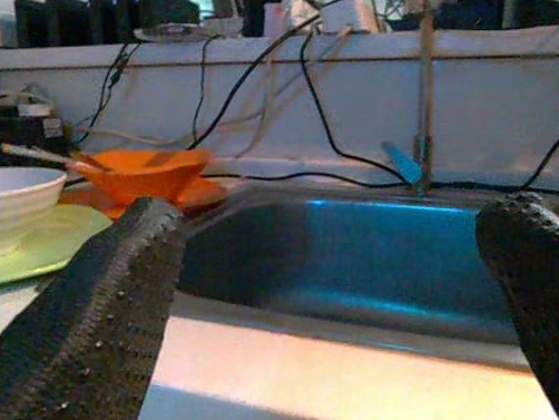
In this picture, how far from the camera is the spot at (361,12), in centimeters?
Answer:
around 61.3 cm
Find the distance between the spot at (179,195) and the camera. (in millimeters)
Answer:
around 614 mm
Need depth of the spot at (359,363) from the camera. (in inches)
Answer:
around 10.0 in
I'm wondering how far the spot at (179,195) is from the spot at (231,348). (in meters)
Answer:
around 0.368 m
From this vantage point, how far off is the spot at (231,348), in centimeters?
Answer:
around 27.7 cm
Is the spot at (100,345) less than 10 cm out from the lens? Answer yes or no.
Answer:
yes
